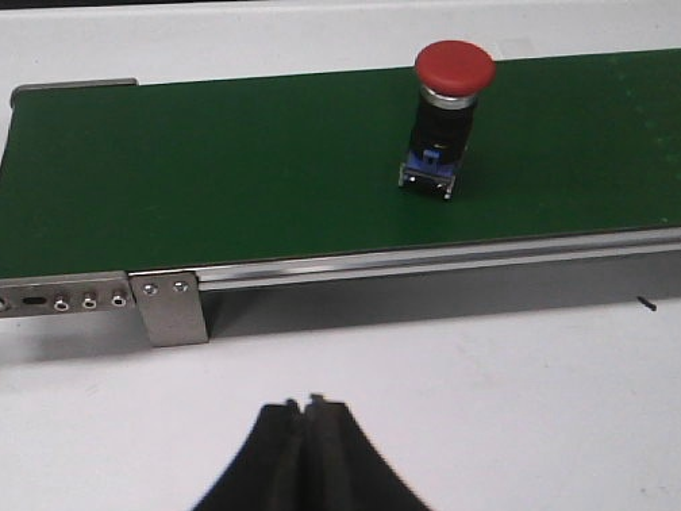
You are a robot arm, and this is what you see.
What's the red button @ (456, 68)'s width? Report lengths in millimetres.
38 millimetres.

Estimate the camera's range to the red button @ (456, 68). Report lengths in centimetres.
31.7 centimetres.

